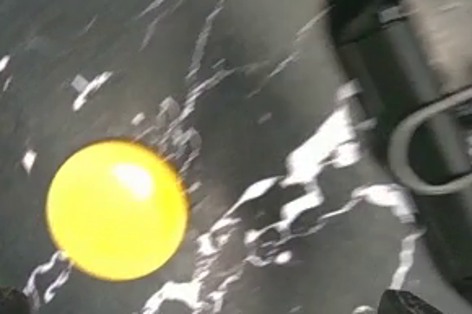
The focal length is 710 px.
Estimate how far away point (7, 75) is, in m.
0.25
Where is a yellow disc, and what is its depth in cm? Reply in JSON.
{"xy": [116, 210], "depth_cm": 25.2}
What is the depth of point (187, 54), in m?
0.24
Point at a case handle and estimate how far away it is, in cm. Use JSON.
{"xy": [471, 174], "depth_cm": 21.9}
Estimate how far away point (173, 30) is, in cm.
23.9
